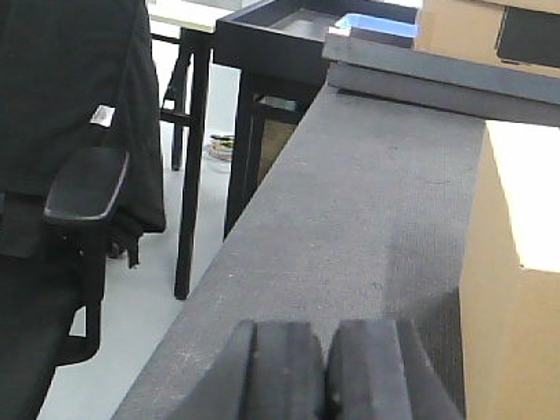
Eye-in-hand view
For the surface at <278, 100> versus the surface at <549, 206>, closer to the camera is the surface at <549, 206>.
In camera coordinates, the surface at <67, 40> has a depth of 104.1 centimetres.
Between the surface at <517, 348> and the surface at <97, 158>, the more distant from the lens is the surface at <97, 158>.
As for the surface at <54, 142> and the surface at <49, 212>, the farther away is the surface at <54, 142>.
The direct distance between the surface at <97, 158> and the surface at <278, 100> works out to 78.5 centimetres.
